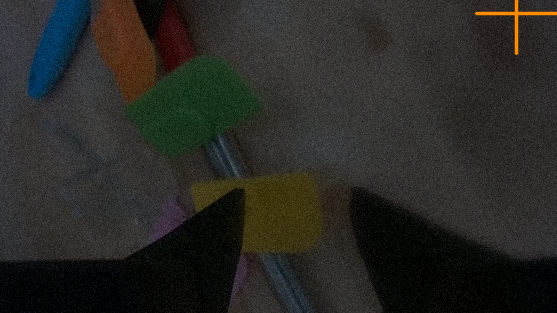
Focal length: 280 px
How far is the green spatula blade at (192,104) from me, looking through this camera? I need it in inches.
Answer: 4.4
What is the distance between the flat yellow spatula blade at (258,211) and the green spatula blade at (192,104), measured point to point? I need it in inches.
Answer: 2.0
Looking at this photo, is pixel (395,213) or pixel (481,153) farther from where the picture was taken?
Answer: pixel (481,153)
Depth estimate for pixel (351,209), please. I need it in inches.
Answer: 4.2
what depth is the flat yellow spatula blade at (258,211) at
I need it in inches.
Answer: 4.7
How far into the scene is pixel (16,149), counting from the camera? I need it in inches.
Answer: 8.4
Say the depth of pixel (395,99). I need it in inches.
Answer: 4.8
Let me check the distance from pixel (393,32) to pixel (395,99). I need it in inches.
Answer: 1.1
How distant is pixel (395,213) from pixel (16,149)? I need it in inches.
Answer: 10.6
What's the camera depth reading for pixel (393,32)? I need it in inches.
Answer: 4.8
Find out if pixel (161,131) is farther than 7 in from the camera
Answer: No
